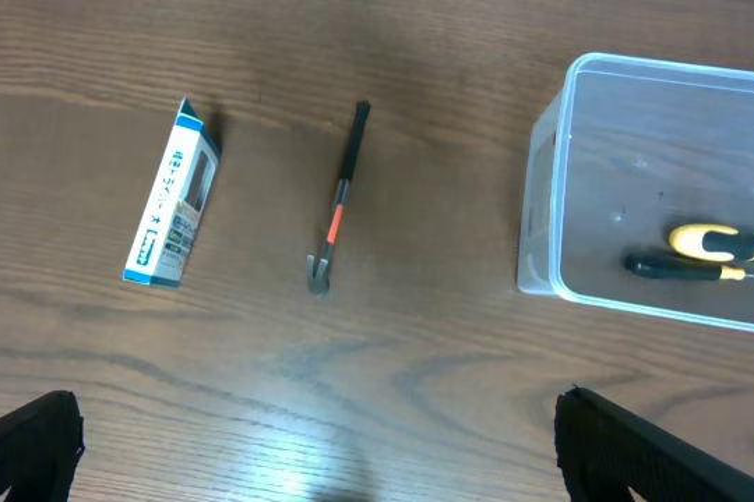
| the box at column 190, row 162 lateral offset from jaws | 11 centimeters to the left. |
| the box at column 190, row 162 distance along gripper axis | 27 centimeters. |
